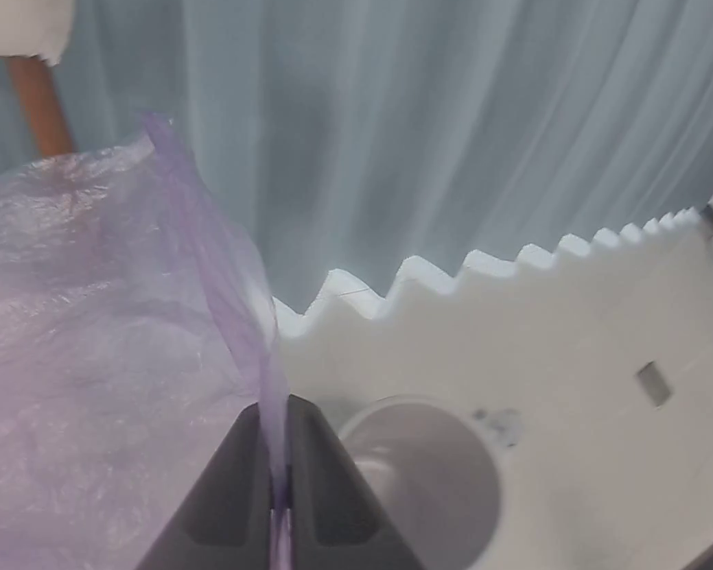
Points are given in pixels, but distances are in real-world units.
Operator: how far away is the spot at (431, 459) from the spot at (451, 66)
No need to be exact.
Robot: About 22in.
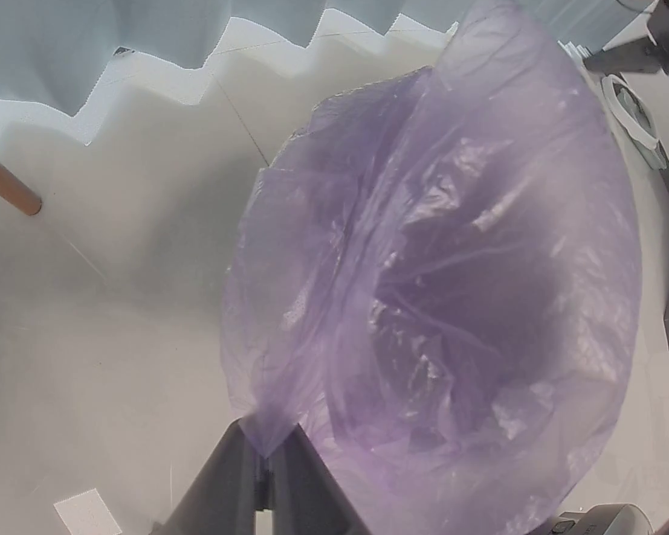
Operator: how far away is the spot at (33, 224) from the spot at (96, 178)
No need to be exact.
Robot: About 4in.
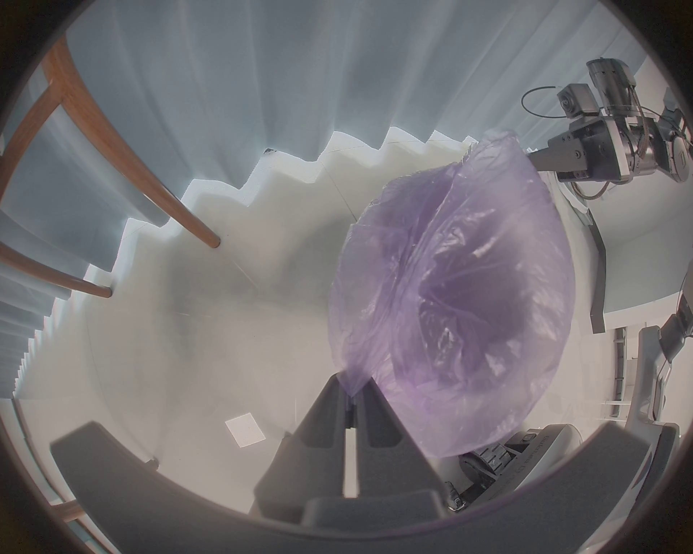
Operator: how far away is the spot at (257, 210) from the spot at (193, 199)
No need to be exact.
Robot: About 8in.
